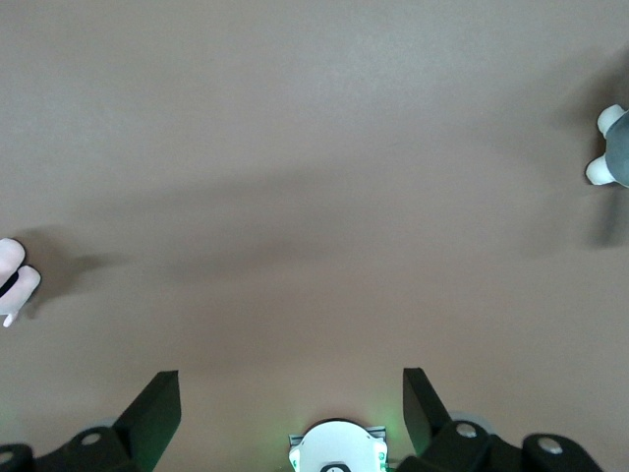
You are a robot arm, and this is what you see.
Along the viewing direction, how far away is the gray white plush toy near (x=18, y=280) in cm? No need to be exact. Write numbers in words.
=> sixty centimetres
